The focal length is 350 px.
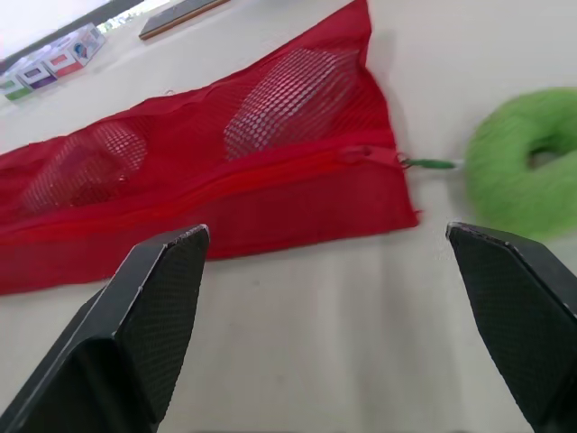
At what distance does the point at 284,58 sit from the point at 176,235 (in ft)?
0.587

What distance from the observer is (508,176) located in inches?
5.22

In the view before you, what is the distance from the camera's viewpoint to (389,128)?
174 millimetres

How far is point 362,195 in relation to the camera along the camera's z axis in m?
0.157

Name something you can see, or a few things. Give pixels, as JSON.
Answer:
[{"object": "green ring", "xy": [500, 176]}]

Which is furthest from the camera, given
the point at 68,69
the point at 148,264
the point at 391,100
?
the point at 68,69

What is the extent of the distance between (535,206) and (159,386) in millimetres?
132

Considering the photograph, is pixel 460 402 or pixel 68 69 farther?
pixel 68 69

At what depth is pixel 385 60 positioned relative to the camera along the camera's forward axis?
0.233 m

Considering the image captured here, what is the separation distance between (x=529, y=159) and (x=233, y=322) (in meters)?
0.146

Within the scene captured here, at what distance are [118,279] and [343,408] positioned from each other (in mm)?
90

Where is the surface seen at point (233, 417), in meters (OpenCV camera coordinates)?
(-0.022, 0.074, 0.128)

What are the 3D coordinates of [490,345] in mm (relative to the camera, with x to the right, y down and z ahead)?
(47, 30, 80)

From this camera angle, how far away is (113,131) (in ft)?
0.890

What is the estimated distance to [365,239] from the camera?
0.153 meters

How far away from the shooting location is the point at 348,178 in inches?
6.28

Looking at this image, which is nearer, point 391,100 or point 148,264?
point 148,264

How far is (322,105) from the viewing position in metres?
0.192
